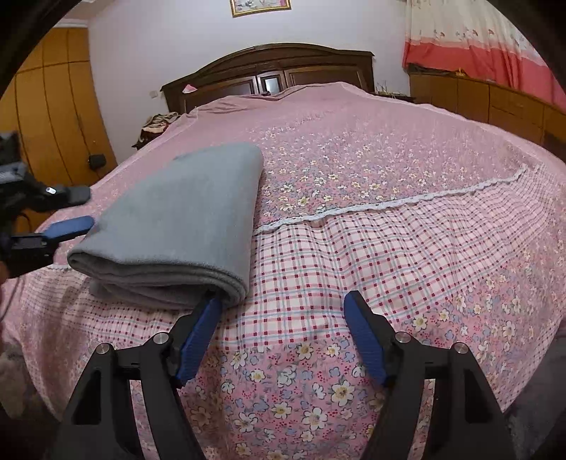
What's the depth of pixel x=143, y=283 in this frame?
11.7 centimeters

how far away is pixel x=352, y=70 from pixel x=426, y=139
245.2 centimeters

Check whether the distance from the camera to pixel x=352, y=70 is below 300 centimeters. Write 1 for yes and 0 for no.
1

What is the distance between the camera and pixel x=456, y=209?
16.1 centimeters

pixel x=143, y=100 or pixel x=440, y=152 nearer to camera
pixel x=440, y=152

